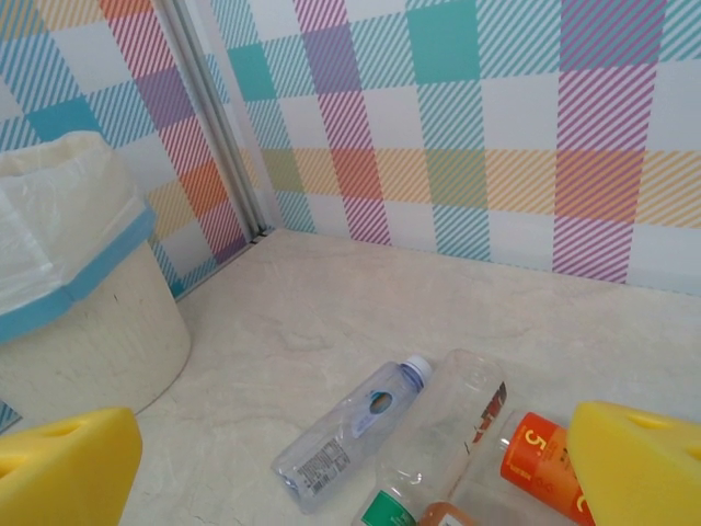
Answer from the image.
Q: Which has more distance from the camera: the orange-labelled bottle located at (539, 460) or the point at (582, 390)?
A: the point at (582, 390)
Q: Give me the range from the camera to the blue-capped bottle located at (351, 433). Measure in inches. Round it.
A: around 15 inches
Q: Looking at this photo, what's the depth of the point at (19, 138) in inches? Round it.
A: around 24 inches
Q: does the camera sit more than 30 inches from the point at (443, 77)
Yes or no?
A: no
